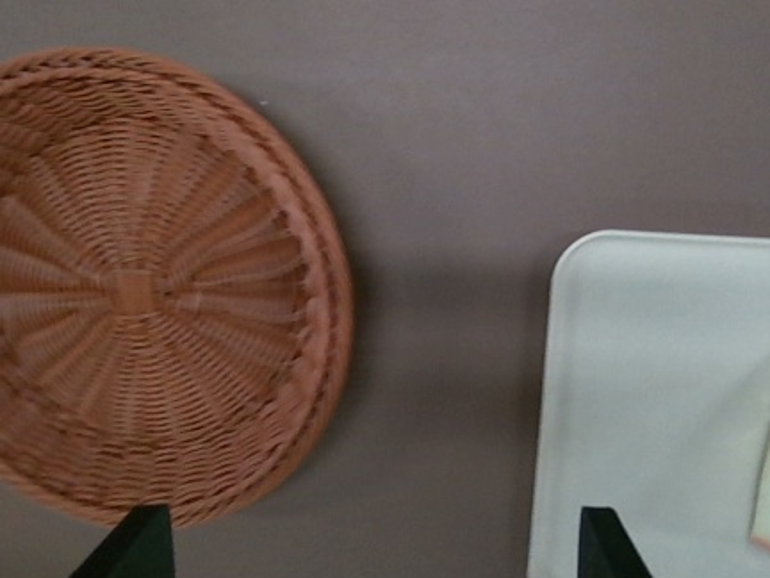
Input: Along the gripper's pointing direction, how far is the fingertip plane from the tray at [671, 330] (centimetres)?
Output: 27.1
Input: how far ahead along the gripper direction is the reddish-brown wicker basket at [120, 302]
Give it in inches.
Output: 11.5
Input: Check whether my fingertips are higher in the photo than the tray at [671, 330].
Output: no
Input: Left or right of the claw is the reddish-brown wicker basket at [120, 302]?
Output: left
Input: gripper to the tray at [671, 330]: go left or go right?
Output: right
